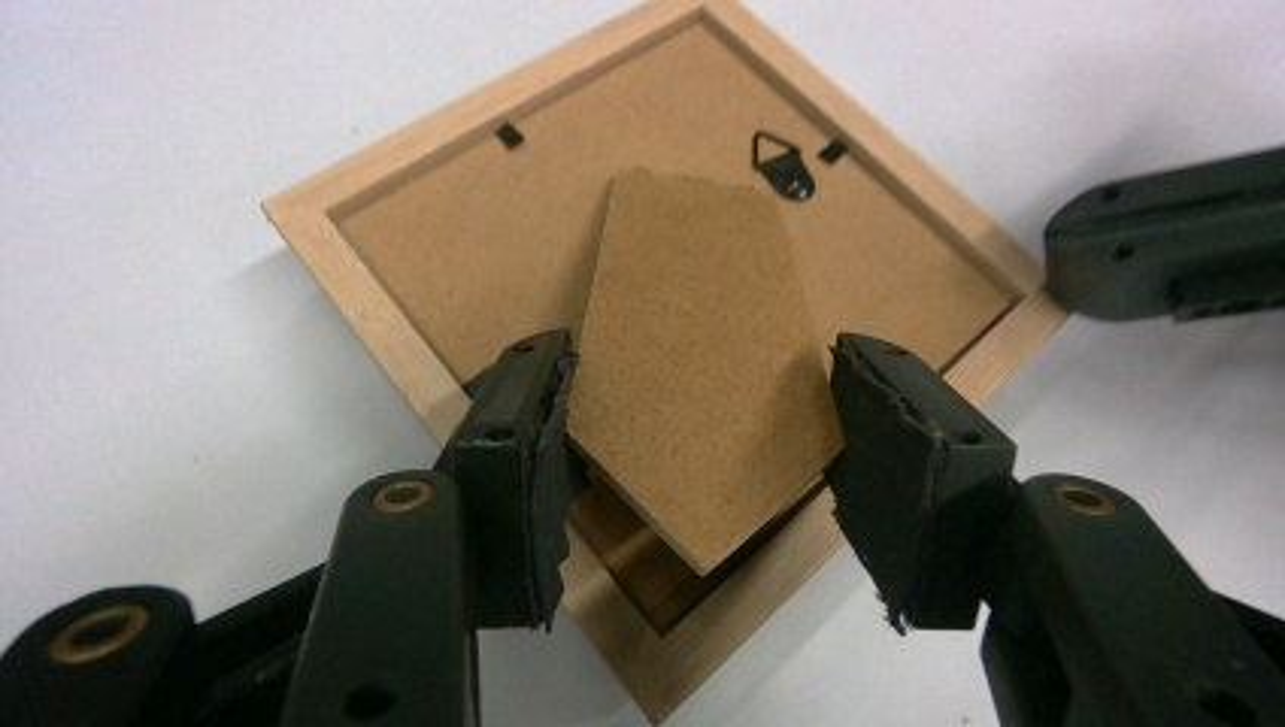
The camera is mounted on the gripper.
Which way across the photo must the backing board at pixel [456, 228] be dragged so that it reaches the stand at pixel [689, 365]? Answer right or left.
right

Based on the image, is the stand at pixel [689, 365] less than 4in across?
yes

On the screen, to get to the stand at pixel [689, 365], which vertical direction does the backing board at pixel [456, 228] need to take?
down

